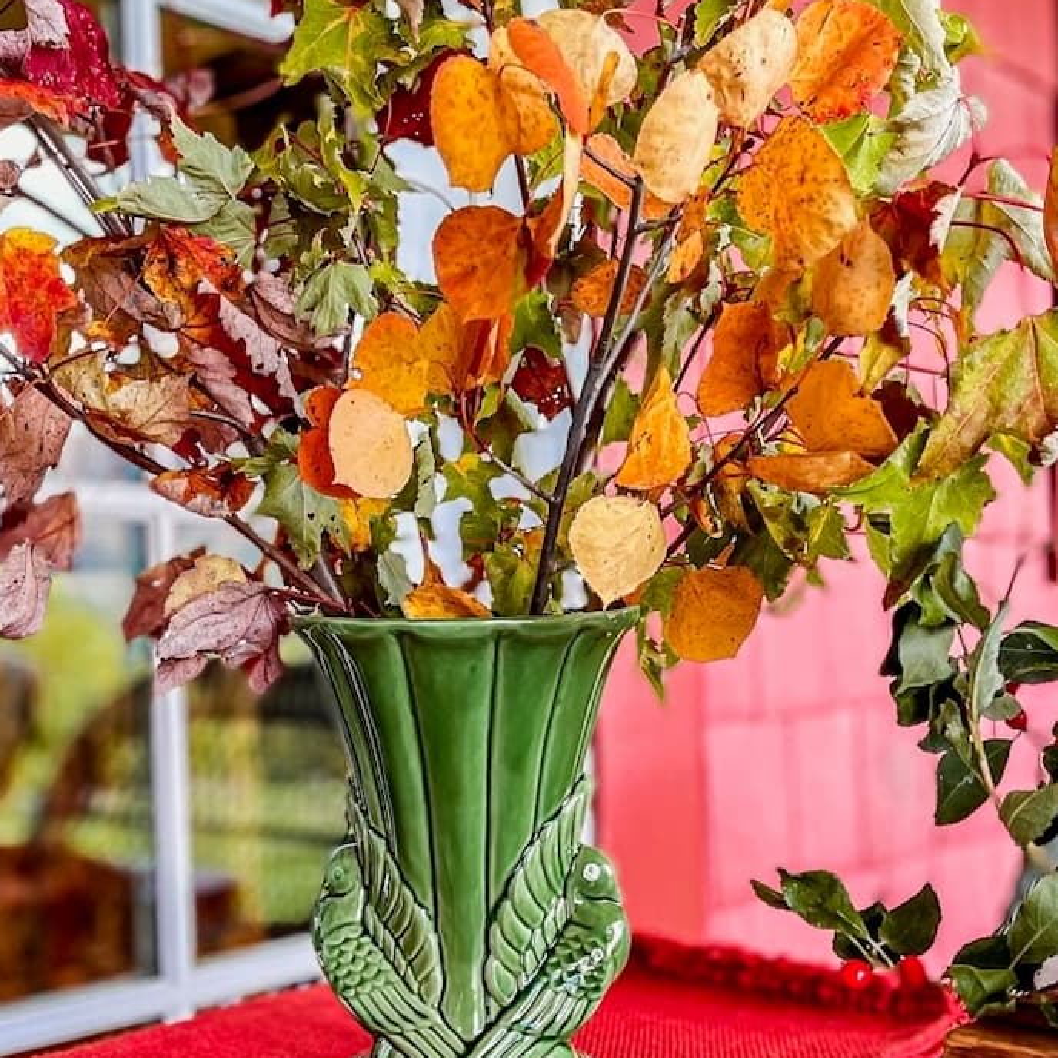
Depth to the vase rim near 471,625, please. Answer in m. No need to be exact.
around 0.91 meters

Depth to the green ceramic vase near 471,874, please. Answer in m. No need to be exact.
around 0.95 meters

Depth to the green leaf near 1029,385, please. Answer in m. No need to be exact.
around 0.78 meters

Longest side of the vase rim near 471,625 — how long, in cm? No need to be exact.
around 15 centimeters

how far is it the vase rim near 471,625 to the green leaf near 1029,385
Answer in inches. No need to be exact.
around 10 inches

